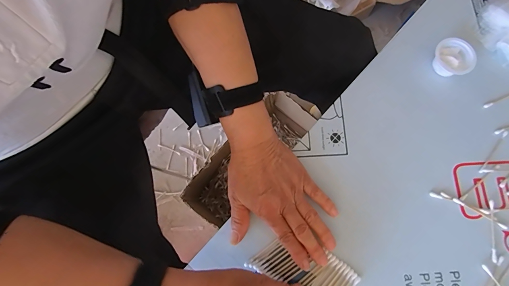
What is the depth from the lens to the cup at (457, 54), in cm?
39.7
